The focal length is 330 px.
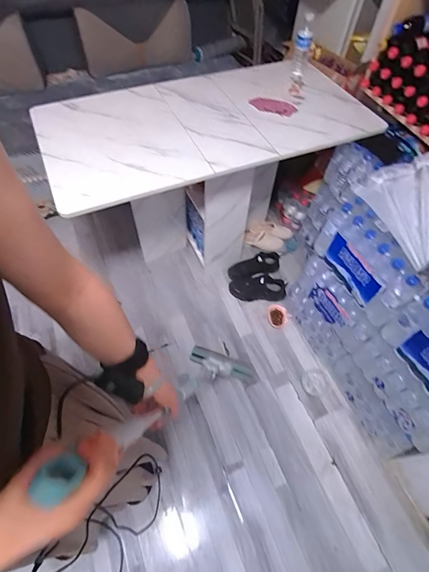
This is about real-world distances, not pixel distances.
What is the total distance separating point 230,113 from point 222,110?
3.3cm

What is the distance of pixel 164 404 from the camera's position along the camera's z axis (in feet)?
1.875

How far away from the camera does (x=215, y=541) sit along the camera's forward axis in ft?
3.490

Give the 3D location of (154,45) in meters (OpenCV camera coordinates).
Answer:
(-0.306, -1.230, 1.673)

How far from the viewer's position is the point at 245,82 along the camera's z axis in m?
1.276

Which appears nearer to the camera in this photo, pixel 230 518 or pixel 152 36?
pixel 230 518

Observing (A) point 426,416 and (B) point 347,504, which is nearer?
(A) point 426,416

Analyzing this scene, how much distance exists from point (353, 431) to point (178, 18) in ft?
6.723

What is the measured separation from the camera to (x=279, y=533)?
1.075 metres

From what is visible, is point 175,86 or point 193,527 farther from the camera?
point 175,86

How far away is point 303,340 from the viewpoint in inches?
56.38

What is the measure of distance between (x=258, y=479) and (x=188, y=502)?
256 mm

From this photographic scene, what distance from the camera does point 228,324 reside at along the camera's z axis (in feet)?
4.900

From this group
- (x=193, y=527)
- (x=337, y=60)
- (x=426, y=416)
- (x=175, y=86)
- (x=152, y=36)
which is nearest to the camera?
(x=426, y=416)

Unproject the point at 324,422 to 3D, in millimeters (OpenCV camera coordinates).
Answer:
(432, 536, 1286)

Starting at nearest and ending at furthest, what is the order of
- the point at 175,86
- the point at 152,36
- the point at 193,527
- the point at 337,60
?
the point at 193,527
the point at 175,86
the point at 337,60
the point at 152,36

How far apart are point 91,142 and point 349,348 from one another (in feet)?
3.753

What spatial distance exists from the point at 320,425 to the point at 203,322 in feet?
2.095

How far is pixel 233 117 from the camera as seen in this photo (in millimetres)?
1171

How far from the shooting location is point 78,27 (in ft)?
5.220

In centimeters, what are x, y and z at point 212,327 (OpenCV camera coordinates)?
(-0.7, 19.0, 148.7)

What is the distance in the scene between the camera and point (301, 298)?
1410 mm

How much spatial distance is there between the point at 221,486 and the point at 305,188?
4.557 feet
